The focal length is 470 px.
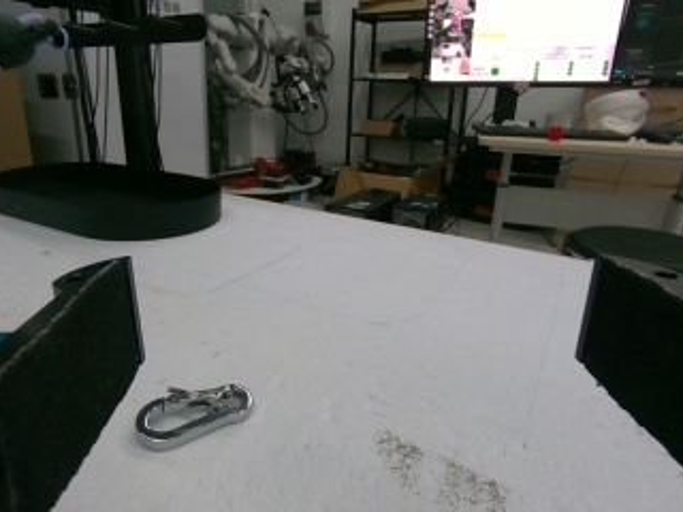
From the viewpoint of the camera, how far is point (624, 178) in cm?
222.6

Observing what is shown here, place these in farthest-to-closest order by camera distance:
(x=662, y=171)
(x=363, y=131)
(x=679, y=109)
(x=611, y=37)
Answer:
(x=363, y=131), (x=662, y=171), (x=679, y=109), (x=611, y=37)

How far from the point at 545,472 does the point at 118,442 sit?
0.540 feet

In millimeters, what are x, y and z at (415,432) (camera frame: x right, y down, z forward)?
(30, 73, 195)

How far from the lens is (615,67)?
1.533m

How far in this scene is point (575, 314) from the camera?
30.7 centimetres

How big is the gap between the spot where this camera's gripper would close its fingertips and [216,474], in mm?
103

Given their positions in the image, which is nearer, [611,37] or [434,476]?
[434,476]

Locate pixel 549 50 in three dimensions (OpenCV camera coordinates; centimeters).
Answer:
(67.9, -67.6, 156.1)

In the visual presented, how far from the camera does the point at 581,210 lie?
1.772 meters

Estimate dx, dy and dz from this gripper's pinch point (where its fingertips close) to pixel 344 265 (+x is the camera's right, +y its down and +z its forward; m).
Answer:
(0.001, 0.001, 0.257)

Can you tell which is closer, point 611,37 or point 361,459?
point 361,459

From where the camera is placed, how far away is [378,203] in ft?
5.871

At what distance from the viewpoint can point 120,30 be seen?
1.538 feet

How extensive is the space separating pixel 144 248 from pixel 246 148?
302.9 centimetres

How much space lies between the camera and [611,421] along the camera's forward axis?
0.687ft

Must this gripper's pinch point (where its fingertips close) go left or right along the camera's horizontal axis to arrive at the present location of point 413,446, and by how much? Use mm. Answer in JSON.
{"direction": "right", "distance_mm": 27}

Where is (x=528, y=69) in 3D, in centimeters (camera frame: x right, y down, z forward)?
(62.6, -63.0, 160.3)

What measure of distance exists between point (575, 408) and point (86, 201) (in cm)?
52.1

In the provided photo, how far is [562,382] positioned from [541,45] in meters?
1.624

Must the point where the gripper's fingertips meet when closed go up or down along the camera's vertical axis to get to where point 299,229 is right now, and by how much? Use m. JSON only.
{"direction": "up", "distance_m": 0.032}

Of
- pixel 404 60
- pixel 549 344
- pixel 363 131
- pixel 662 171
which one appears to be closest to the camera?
pixel 549 344

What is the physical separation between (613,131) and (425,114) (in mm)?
1952

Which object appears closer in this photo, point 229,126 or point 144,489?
point 144,489

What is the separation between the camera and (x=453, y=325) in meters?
0.285

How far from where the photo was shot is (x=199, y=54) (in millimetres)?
2477

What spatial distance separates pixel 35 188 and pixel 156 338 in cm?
43.1
